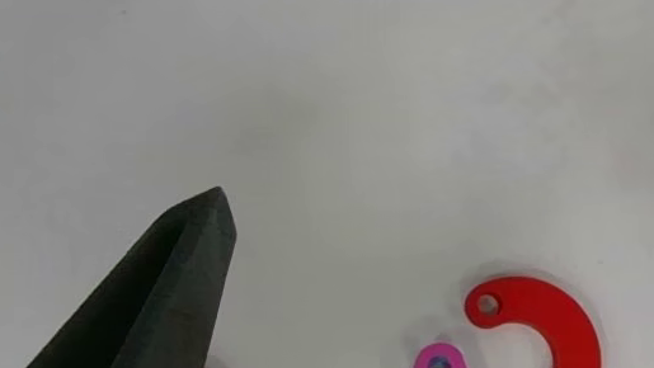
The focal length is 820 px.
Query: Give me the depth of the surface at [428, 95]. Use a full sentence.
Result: In camera coordinates, the surface at [428, 95] has a depth of 348 millimetres.
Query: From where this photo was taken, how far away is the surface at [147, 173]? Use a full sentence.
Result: The photo places the surface at [147, 173] at a depth of 353 millimetres.
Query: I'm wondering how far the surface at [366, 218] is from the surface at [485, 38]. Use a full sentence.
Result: The distance from the surface at [485, 38] to the surface at [366, 218] is 94 millimetres.
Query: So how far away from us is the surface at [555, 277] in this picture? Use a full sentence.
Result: The photo places the surface at [555, 277] at a depth of 324 millimetres.
